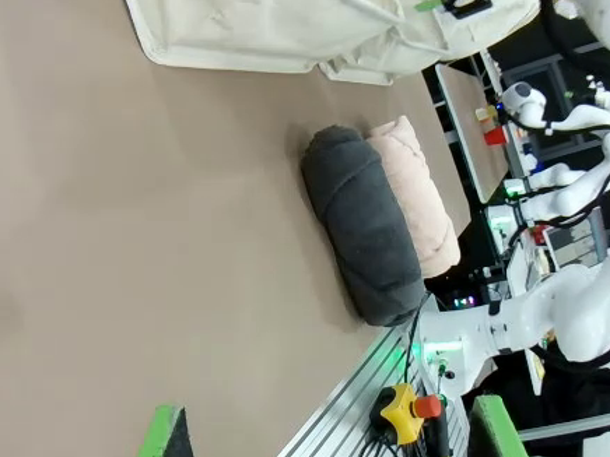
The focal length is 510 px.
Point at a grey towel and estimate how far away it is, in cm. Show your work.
Pixel: (361, 220)
Edge pixels: (329, 239), (400, 210)
Size in the image = sqrt((400 - 329)**2 + (239 - 210)**2) = 77 px
Real size ~ 7.8 cm
Distance from the camera = focal length * real size / size in the image = 510 * 7.8 / 77 = 51.7 cm
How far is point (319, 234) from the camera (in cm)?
50.9
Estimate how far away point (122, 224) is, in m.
0.300
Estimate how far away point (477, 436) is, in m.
0.125
